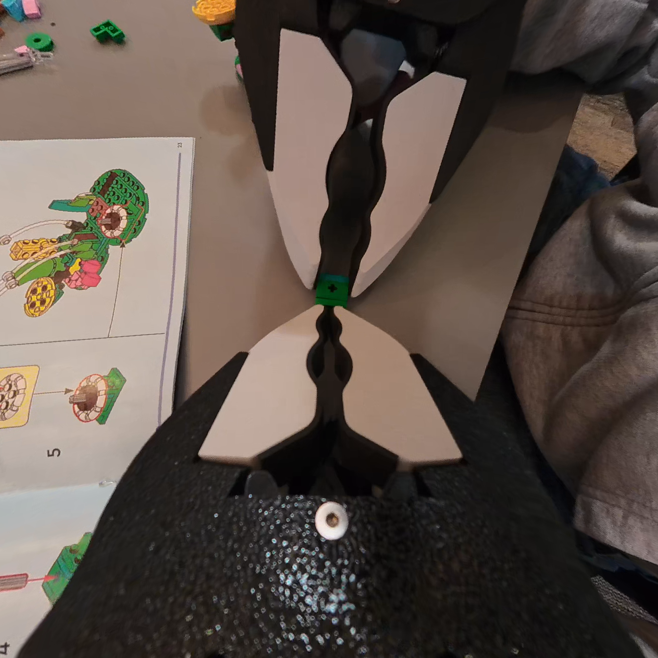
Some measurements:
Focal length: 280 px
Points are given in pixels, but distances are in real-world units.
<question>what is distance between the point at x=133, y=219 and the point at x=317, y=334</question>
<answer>Close to 13.8 centimetres.</answer>
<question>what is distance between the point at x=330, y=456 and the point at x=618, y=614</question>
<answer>Close to 19.2 centimetres.</answer>
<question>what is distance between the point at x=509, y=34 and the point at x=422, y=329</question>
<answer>Close to 11.5 centimetres.</answer>
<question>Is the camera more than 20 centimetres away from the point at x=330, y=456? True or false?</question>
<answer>False.</answer>
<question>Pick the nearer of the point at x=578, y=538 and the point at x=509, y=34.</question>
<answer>The point at x=509, y=34 is in front.</answer>
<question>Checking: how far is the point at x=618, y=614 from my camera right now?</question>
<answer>Maybe 15.5 centimetres.</answer>
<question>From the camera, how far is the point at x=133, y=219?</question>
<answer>Depth: 15.9 centimetres.</answer>
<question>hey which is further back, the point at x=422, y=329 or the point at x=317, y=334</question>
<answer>The point at x=422, y=329, by depth.</answer>
